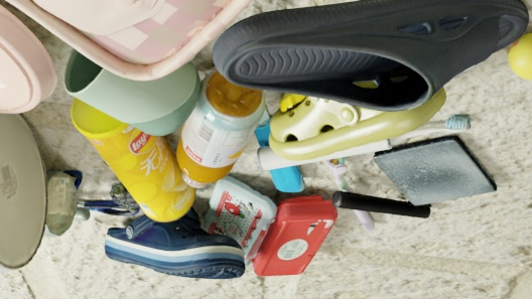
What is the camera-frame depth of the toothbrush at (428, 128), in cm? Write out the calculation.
Opposite edges: (259, 163), (472, 123)
Real span parallel to the image plane ≈ 22.5 cm
Span in pixels = sqrt((472 - 259)^2 + (163 - 123)^2) = 217 px
Focal length ≈ 920 px
Distance from the camera = focal length * real span / span in pixels = 920 * 22.5 / 217 = 95.4 cm
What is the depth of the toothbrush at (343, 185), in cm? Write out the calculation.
Opposite edges: (333, 158), (368, 231)
Real span parallel to the image plane ≈ 9.5 cm
Span in pixels = sqrt((368 - 333)^2 + (231 - 158)^2) = 81 px
Distance from the camera = focal length * real span / span in pixels = 920 * 9.5 / 81 = 107.9 cm
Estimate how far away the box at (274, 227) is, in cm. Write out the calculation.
Opposite edges: (195, 205), (329, 232)
Real span parallel to the image plane ≈ 17.4 cm
Span in pixels = sqrt((329 - 195)^2 + (232 - 205)^2) = 137 px
Distance from the camera = focal length * real span / span in pixels = 920 * 17.4 / 137 = 116.8 cm
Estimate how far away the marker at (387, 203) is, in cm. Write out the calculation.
Opposite edges: (331, 198), (430, 211)
Real span parallel to the image plane ≈ 11.6 cm
Span in pixels = sqrt((430 - 331)^2 + (211 - 198)^2) = 100 px
Distance from the camera = focal length * real span / span in pixels = 920 * 11.6 / 100 = 106.7 cm
